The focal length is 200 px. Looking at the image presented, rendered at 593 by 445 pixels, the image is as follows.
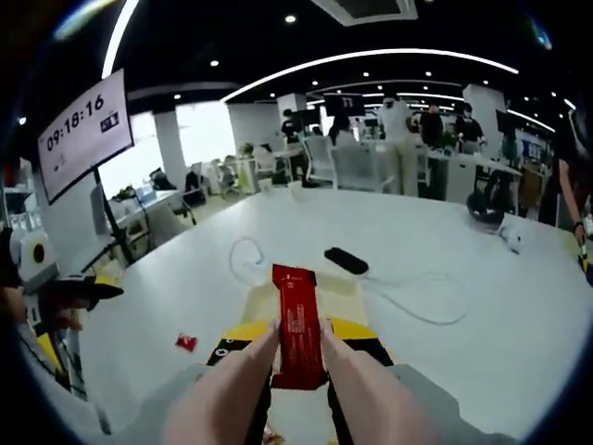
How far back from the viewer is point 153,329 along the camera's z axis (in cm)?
29.3

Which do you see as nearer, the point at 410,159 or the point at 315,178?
the point at 410,159

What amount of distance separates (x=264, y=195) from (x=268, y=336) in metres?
0.998

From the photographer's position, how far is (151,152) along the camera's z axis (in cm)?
339.2

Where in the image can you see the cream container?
[345, 289]

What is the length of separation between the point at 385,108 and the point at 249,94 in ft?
16.747

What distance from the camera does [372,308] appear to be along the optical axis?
0.309 m

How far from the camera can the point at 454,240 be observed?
16.71 inches

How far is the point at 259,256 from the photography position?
1.673 ft

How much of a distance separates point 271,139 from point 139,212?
5.416 m

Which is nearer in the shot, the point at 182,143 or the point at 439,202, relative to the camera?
the point at 439,202

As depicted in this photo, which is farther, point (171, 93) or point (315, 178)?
point (171, 93)

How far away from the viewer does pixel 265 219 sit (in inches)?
28.73

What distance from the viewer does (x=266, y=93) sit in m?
5.257

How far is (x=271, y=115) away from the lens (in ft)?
19.542

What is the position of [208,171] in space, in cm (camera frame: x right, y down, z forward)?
(-231.2, -143.6, 440.5)

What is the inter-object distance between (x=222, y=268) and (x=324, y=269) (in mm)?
263

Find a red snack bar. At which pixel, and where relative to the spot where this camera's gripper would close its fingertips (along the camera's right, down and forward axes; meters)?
(296, 324), offset (-0.013, 0.004, -0.016)

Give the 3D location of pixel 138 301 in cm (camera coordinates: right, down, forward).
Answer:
(-43.7, 19.7, 36.9)
